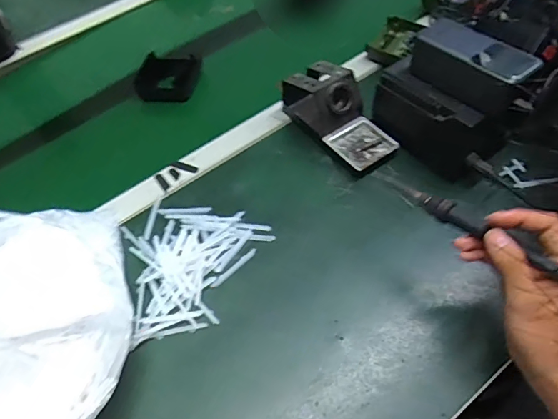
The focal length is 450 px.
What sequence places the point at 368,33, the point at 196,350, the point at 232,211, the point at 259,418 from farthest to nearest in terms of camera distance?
1. the point at 368,33
2. the point at 232,211
3. the point at 196,350
4. the point at 259,418

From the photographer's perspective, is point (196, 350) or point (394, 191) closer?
point (196, 350)

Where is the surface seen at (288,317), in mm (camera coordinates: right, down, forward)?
(10, 112, 470)

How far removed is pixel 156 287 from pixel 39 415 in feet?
0.564

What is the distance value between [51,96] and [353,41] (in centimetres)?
86.9

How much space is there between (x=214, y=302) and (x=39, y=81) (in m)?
0.659

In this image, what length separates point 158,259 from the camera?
50.1 centimetres

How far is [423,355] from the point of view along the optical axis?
1.450 feet

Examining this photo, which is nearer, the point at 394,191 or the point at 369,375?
the point at 369,375

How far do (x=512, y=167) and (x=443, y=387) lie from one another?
0.959 feet

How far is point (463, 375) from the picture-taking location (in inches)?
16.98

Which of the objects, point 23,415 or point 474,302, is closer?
point 23,415

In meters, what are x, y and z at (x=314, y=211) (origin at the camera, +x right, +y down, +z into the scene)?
(0.043, 0.002, 0.555)

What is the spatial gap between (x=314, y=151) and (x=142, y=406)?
36.3 cm

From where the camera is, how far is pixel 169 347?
45.1cm

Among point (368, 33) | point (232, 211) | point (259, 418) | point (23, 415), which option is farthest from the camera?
point (368, 33)

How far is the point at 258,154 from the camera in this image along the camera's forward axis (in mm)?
618

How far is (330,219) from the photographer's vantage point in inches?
21.51

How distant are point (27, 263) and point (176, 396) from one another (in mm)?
182

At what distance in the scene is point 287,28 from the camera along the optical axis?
1388 mm

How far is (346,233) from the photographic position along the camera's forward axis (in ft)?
1.765

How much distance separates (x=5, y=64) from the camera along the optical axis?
800 mm

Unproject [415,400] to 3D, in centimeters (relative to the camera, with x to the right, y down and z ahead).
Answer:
(12.6, 17.7, 41.8)
